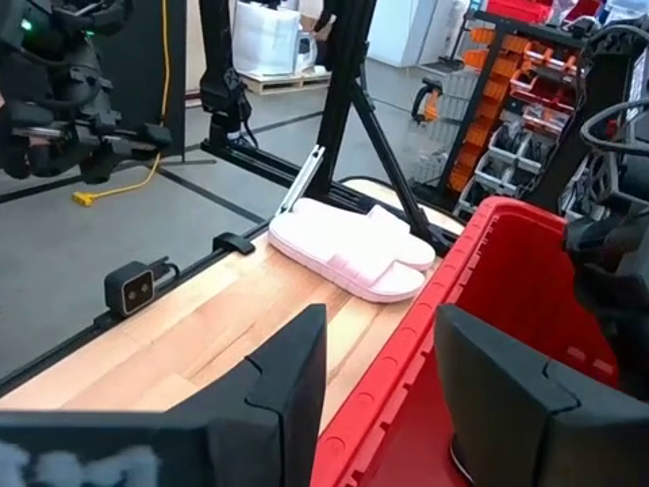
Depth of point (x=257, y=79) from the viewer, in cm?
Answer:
390.1 centimeters
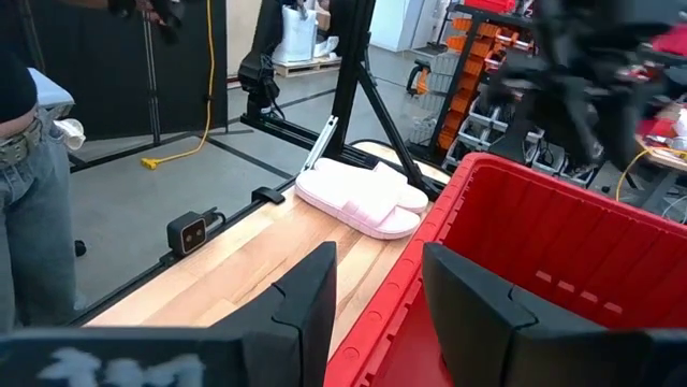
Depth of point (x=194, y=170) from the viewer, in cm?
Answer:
219.9 centimeters
